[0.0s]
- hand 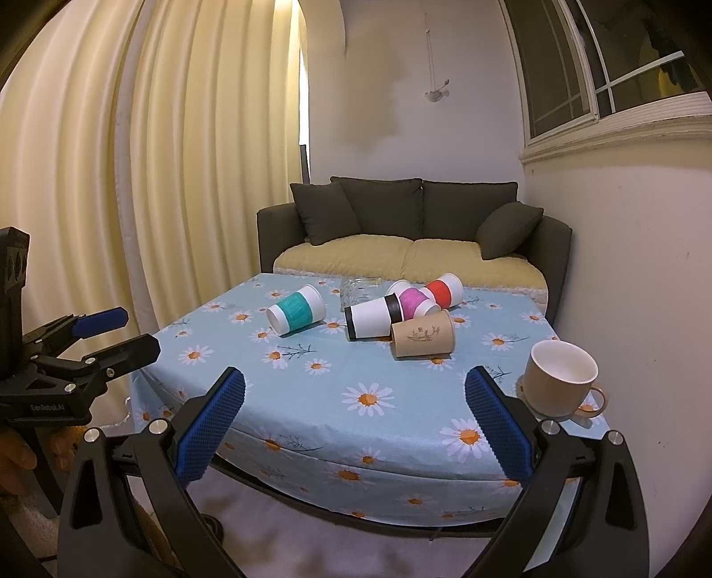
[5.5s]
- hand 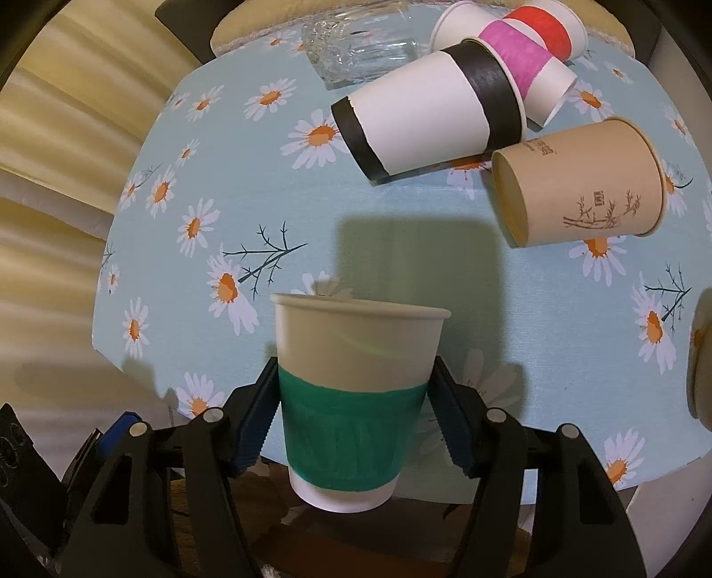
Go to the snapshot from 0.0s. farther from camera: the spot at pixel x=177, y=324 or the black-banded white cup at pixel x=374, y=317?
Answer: The spot at pixel x=177, y=324
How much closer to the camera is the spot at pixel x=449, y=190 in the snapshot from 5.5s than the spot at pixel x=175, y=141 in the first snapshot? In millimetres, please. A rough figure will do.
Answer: 626 mm
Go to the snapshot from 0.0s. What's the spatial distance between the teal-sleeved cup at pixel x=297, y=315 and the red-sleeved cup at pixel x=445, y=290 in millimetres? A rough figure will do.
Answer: About 291 mm
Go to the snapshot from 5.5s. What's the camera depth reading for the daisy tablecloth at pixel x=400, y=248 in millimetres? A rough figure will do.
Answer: About 152 mm
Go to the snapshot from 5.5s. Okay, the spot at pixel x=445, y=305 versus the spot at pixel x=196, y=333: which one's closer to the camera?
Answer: The spot at pixel x=445, y=305
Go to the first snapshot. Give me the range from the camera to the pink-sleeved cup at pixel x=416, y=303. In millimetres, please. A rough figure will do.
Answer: About 472 mm
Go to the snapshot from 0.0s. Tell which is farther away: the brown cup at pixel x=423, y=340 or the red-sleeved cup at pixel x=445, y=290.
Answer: The red-sleeved cup
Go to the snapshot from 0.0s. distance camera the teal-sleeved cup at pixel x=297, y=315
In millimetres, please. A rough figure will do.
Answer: About 469 mm
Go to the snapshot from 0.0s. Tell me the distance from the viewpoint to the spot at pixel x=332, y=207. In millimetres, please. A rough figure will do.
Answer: About 1327 mm
